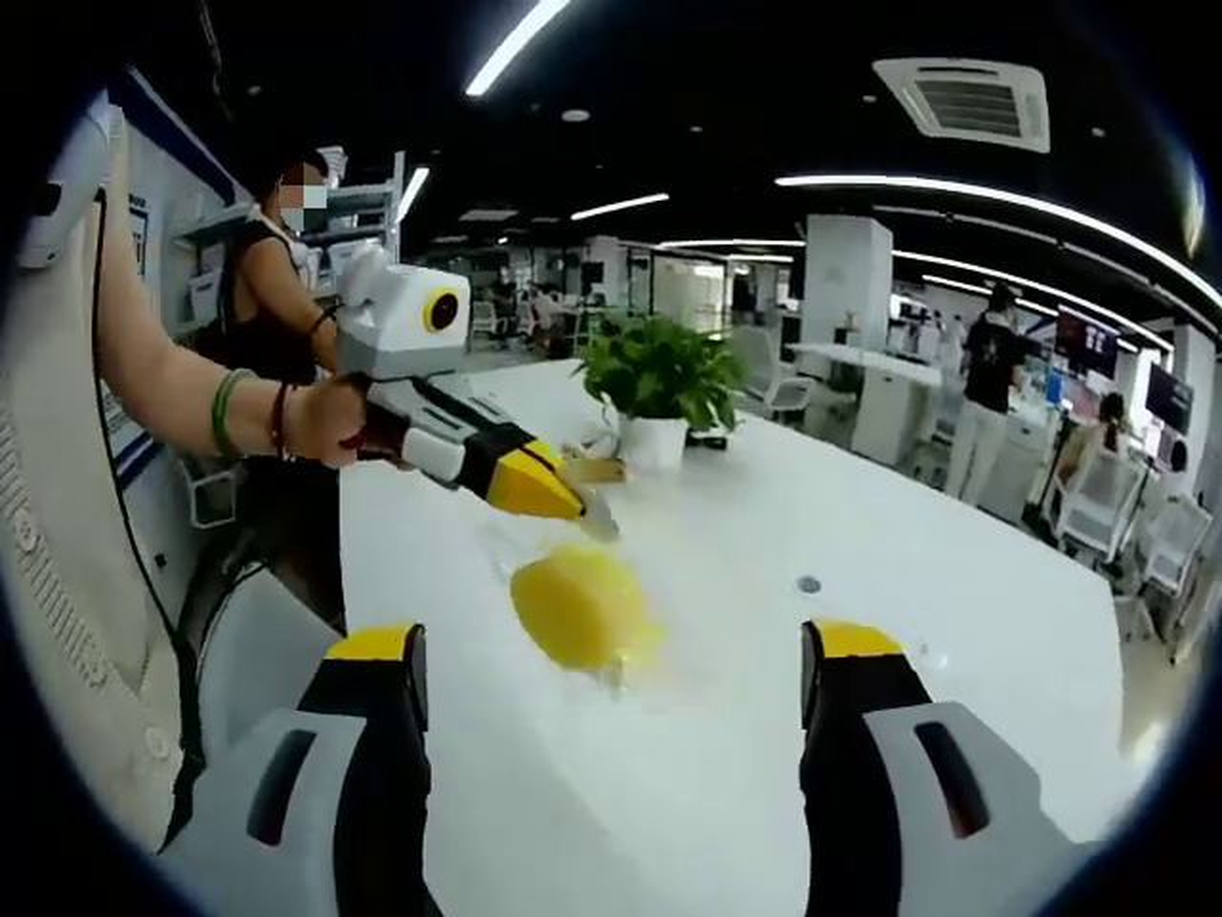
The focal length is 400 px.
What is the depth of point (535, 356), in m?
5.392
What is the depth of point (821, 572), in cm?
55.4
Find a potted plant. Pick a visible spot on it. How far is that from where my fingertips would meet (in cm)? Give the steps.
Where the fingertips would meet: at (647, 615), depth ≈ 12.8 cm
Potted plant: at (669, 377), depth ≈ 76.8 cm
Forward = object depth - fingertip depth = 76.8 - 12.8 = 64.0 cm
Right of the fingertips ≈ 9.6 cm
Down from the fingertips ≈ -19.8 cm
Straight-line distance = √(forward² + right² + down²) = √(64.0² + 9.6² + (-19.8)²) = 67.7 cm
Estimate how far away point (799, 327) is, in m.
4.951
